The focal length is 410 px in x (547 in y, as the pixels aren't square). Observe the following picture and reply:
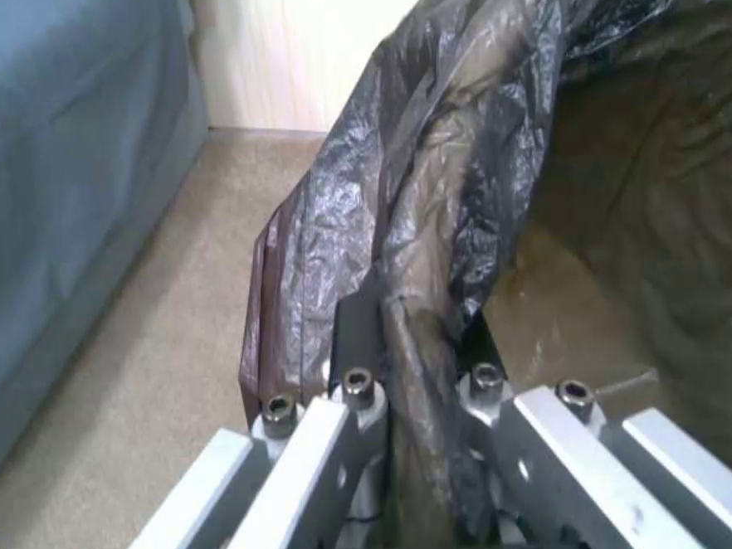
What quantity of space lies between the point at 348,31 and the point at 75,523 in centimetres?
64.0

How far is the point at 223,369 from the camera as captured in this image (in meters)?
0.508

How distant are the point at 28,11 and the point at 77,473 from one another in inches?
14.68

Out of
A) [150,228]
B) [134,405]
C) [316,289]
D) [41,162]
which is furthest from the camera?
[150,228]

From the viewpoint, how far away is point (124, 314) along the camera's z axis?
559 mm

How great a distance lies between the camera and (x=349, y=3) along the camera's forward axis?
0.672 meters

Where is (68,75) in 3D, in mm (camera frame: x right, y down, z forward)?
(-323, -163, 435)

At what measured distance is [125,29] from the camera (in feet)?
1.704

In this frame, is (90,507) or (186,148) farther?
(186,148)

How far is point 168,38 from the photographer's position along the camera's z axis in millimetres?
606

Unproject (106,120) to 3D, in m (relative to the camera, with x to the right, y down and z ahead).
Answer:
(-0.317, -0.141, 0.492)

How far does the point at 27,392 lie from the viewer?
0.454 metres

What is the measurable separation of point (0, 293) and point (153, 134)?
0.900ft

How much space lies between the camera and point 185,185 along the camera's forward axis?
73.3cm

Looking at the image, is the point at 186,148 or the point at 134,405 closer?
the point at 134,405

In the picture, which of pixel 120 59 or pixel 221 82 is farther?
pixel 221 82

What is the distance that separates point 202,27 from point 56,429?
0.535m

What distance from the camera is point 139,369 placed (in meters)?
0.509

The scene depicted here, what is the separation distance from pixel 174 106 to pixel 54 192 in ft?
0.849

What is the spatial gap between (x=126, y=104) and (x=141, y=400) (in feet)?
0.940

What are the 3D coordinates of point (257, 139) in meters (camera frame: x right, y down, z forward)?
(-0.220, -0.206, 0.826)

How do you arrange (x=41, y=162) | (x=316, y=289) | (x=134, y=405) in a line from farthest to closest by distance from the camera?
(x=134, y=405) > (x=41, y=162) > (x=316, y=289)

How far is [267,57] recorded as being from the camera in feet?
2.429
